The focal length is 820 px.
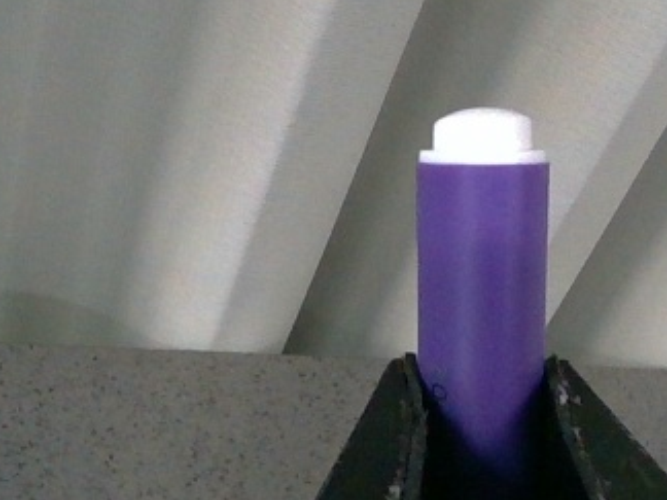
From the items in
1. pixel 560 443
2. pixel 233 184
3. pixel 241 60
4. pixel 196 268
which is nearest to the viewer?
pixel 560 443

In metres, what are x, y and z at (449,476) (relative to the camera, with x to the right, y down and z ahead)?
(0.013, 0.024, 0.089)

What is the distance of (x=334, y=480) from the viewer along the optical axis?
7.7 centimetres

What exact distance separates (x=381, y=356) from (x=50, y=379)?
18.1 cm

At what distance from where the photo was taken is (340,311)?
0.46 meters

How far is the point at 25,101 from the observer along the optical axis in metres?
0.34

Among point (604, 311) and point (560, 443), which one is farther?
point (604, 311)

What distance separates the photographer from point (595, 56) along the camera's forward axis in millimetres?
349

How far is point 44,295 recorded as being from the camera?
1.372 feet

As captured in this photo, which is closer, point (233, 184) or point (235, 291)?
point (233, 184)

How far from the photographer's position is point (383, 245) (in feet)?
1.42

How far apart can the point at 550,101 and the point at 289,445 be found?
199mm

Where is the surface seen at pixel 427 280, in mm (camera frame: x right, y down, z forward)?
(11, 3, 91)

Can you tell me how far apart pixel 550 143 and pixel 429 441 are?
1.032 ft

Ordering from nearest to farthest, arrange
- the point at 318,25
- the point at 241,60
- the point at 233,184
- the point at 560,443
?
1. the point at 560,443
2. the point at 318,25
3. the point at 241,60
4. the point at 233,184

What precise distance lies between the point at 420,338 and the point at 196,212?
29.3cm

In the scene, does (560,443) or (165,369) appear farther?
(165,369)

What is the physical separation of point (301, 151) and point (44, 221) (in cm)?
13.1

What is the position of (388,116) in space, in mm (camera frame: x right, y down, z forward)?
(26, -63, 387)

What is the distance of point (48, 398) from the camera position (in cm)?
36.5

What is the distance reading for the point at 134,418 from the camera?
1.218 ft

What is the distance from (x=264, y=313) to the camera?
41.5 centimetres

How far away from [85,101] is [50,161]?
3.2 cm
